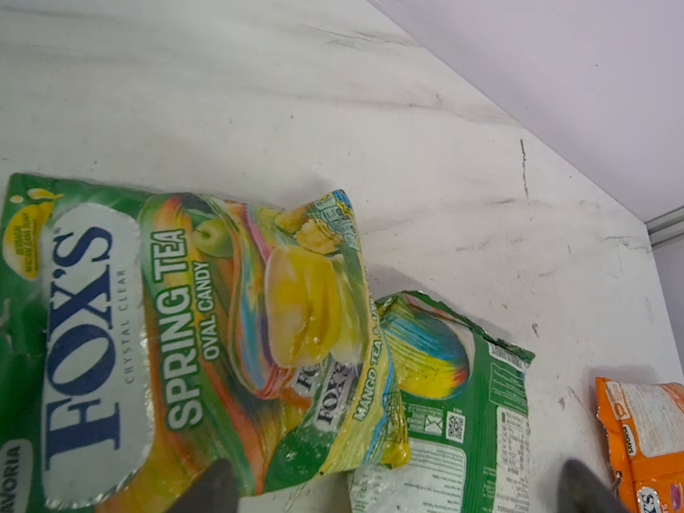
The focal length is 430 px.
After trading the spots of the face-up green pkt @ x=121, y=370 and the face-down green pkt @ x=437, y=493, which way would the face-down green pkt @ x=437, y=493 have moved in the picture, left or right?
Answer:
left
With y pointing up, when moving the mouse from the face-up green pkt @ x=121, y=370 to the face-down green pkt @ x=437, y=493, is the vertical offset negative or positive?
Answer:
negative
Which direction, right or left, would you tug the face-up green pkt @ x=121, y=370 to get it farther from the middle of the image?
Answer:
left
